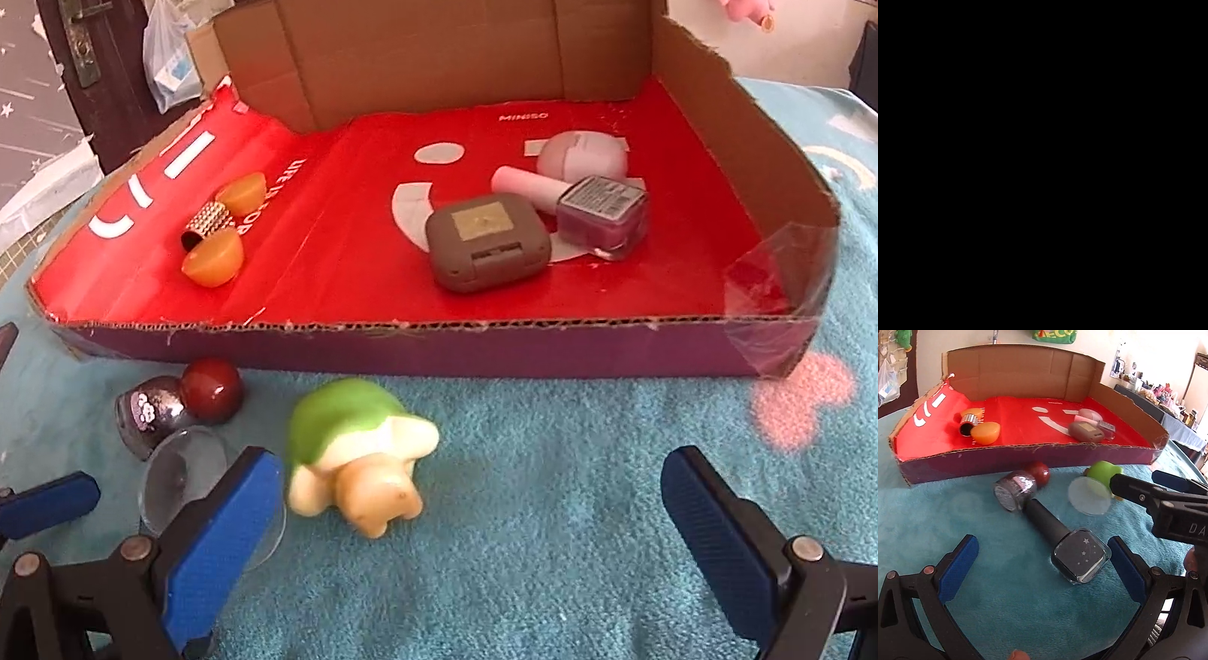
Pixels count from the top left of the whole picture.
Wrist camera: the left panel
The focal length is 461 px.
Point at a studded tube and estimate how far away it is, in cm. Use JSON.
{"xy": [210, 226], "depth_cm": 23.8}
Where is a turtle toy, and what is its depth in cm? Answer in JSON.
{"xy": [357, 458], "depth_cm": 11.5}
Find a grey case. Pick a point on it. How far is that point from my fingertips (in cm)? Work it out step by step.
Where the fingertips would meet: pixel (473, 446), depth ≈ 12.9 cm
Grey case: pixel (484, 244), depth ≈ 17.7 cm
Forward = object depth - fingertip depth = 17.7 - 12.9 = 4.8 cm
Right of the fingertips ≈ 0.5 cm
Down from the fingertips ≈ -6.5 cm
Total distance = √(forward² + right² + down²) = √(4.8² + 0.5² + (-6.5)²) = 8.1 cm
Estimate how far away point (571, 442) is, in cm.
13.7
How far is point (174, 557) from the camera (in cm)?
6.2
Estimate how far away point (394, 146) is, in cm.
30.5
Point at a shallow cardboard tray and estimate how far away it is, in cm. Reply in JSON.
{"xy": [394, 346], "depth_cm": 13.7}
